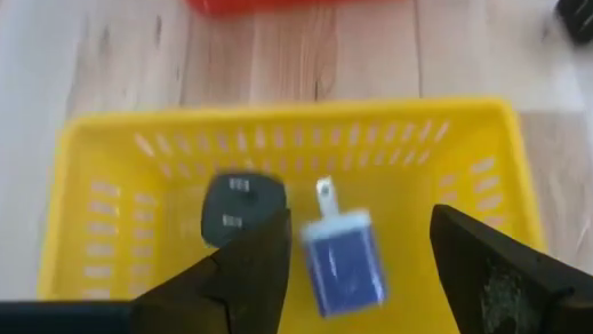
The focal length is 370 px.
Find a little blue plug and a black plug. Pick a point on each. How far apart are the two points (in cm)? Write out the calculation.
Little blue plug: pixel (343, 257), depth ≈ 13.6 cm
Black plug: pixel (235, 205), depth ≈ 13.1 cm
Gap in the image plane ≈ 4.3 cm
Depth gap = 13.6 - 13.1 = 0.5 cm
Distance = √(gap in the image plane² + depth gap²) = √(4.3² + 0.5²) = 4.3 cm
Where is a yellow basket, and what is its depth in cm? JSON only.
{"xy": [112, 141], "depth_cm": 12.7}
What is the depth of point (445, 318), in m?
0.161
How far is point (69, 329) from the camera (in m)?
0.035
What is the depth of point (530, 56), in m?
0.205
